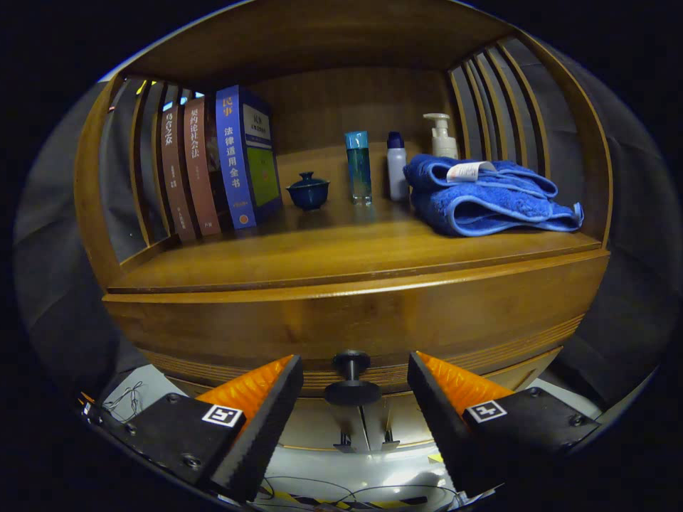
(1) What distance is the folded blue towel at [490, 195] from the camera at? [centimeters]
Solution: That's 16.1 cm.
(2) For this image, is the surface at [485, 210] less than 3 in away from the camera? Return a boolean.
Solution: False
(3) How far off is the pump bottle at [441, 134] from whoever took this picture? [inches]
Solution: Close to 13.6 in.
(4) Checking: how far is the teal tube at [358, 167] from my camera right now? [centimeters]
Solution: It's roughly 38.4 cm from the lens.
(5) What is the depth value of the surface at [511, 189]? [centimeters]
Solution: Maybe 16.2 cm.
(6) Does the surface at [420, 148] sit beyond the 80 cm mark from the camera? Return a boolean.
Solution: False
